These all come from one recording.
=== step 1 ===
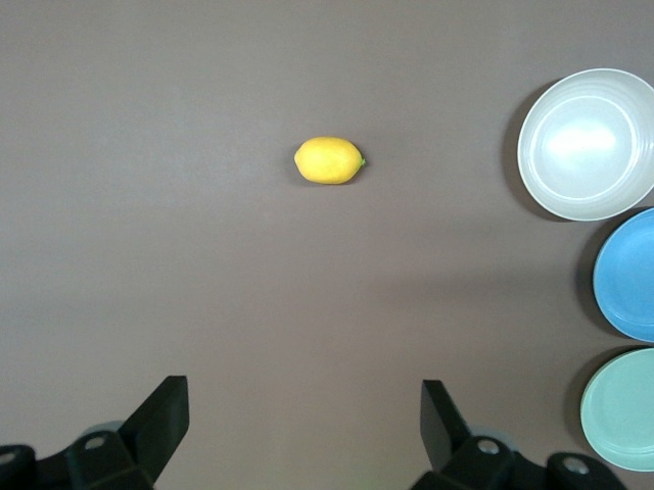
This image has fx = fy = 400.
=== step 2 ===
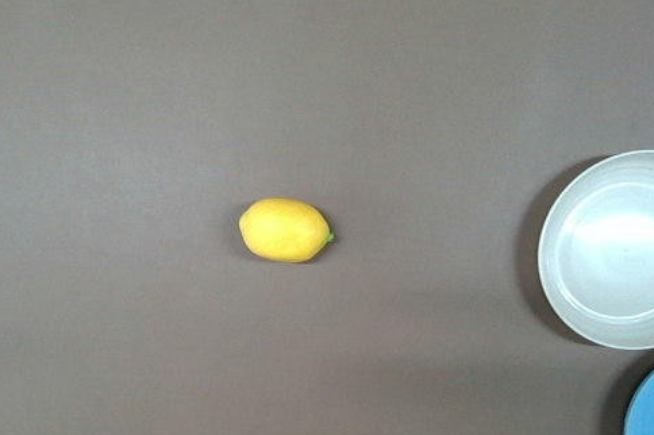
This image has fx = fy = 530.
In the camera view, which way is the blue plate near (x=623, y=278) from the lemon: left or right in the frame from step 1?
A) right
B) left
A) right
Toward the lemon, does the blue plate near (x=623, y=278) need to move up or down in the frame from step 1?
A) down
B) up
B) up
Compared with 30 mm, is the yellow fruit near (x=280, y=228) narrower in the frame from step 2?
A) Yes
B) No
B) No
